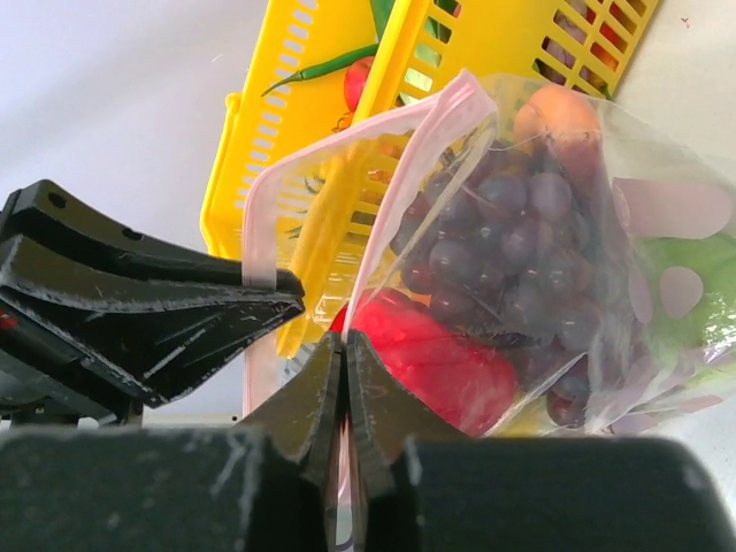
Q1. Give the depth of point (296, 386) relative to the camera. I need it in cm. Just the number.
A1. 10

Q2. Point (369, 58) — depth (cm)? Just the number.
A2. 55

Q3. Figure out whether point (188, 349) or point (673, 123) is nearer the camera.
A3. point (188, 349)

